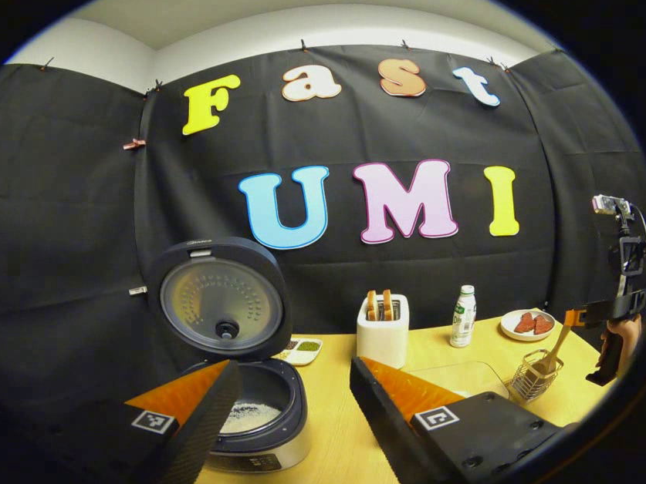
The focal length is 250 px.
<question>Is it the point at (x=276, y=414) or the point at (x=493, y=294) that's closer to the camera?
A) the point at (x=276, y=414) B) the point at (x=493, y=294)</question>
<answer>A</answer>
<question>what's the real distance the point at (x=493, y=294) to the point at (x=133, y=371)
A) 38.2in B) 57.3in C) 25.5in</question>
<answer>B</answer>
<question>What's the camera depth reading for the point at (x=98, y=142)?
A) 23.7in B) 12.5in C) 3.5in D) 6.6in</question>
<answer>A</answer>
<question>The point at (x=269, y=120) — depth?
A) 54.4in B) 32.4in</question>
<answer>B</answer>
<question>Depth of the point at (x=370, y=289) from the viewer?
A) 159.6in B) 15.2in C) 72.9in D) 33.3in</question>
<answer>D</answer>
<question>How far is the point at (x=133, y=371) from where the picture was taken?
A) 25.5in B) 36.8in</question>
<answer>A</answer>
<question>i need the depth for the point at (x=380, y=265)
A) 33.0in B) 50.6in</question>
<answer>A</answer>
